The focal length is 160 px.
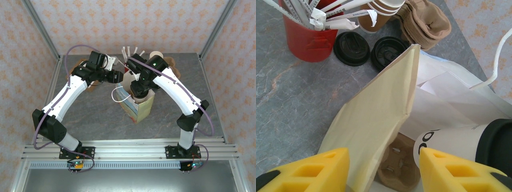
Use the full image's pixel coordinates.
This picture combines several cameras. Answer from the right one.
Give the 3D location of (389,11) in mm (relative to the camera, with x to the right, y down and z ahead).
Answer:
(17, -181, 335)

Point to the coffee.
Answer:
(456, 140)

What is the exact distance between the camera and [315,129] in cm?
31.1

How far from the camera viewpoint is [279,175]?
0.198 ft

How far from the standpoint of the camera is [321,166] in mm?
70

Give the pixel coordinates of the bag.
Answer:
(375,120)

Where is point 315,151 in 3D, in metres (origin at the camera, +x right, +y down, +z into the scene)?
(-0.129, 0.107, 0.302)

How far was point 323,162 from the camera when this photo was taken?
0.234ft

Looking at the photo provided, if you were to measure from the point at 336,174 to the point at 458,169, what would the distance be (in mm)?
55

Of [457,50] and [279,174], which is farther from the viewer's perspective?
[457,50]

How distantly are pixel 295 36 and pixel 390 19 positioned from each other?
281 mm

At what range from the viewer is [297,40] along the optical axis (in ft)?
0.88

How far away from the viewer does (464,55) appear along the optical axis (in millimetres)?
588

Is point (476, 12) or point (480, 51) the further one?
point (480, 51)

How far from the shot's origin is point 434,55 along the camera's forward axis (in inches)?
20.28

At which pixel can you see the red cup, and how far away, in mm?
(306, 40), 258 mm

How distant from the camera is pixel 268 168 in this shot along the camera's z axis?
0.873 feet

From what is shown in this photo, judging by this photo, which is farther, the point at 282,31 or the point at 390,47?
the point at 390,47

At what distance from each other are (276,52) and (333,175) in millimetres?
336

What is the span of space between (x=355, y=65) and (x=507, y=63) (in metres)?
0.58
